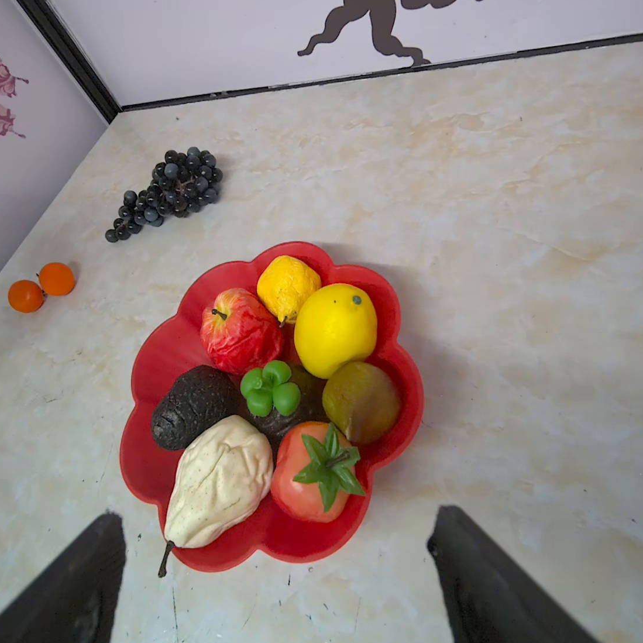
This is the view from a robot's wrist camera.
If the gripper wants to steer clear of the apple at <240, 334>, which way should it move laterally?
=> Right
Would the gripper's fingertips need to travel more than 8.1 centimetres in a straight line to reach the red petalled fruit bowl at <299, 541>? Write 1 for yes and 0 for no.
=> 1
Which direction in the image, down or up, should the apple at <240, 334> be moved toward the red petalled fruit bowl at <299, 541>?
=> Down
